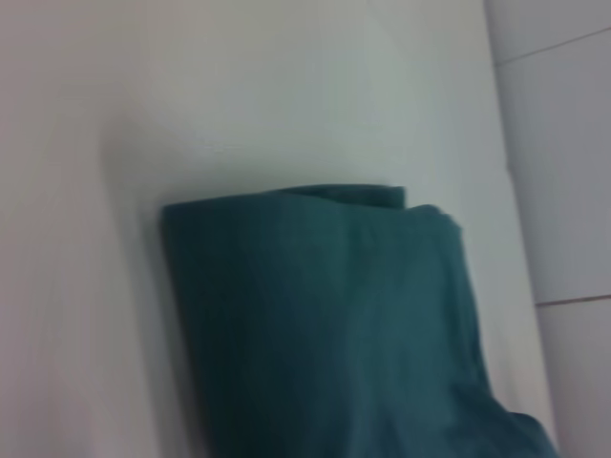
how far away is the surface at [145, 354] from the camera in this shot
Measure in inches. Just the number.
8.1

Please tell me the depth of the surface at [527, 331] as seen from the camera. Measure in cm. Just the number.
72.9

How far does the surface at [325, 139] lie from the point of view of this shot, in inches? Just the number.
14.2

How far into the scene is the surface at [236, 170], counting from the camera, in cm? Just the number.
27.3

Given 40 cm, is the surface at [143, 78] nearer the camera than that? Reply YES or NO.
YES.

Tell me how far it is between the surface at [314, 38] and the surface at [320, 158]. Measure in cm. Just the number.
8.5

